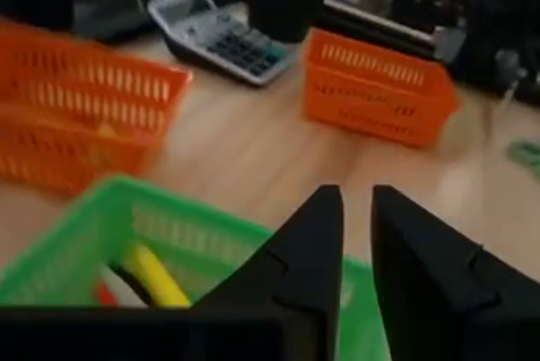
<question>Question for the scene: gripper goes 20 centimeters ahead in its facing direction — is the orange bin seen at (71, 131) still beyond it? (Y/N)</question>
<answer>N.</answer>
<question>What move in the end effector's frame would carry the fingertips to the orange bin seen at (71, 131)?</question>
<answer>Left: 14.9 centimeters / down: 4.4 centimeters / forward: 16.9 centimeters.</answer>
